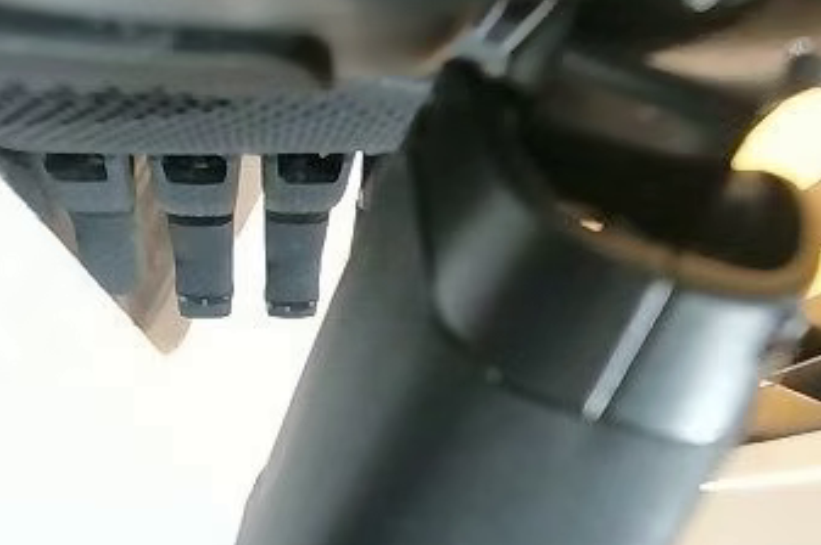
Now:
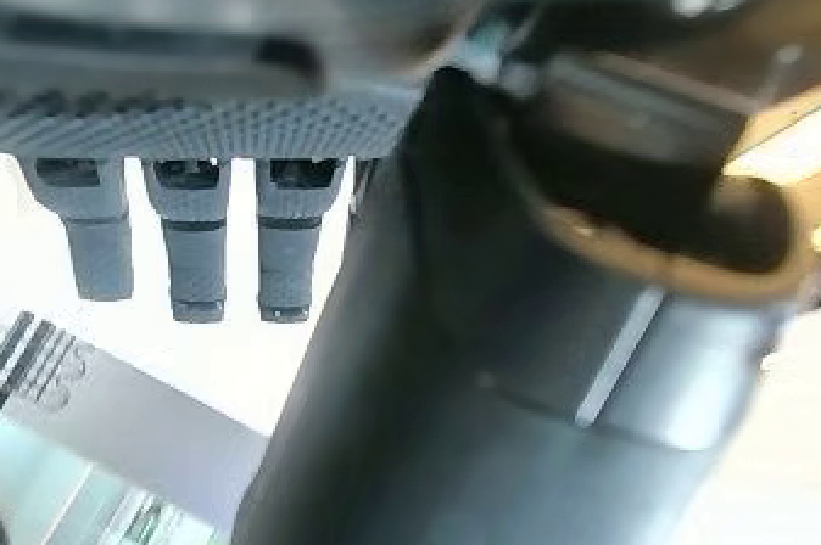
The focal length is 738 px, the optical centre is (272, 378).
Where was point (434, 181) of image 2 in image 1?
on the gripper
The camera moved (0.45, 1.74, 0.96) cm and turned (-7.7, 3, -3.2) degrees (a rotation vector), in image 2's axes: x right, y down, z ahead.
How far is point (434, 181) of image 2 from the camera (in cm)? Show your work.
In image 1: it moves with the camera, so can't triangulate
Depth by eye ~ 6.0 cm
